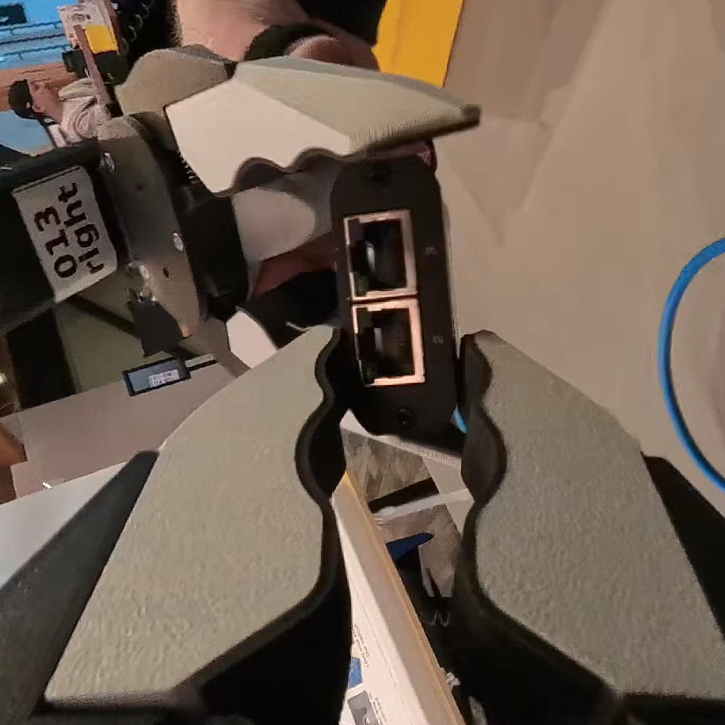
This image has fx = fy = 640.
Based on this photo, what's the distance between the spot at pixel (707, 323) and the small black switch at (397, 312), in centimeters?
26.2
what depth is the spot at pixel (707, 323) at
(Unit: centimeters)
32.0
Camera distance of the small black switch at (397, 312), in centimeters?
12.2
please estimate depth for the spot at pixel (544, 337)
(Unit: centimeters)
46.9
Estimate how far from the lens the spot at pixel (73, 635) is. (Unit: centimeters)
6.9
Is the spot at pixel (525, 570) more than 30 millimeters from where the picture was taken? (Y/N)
Y
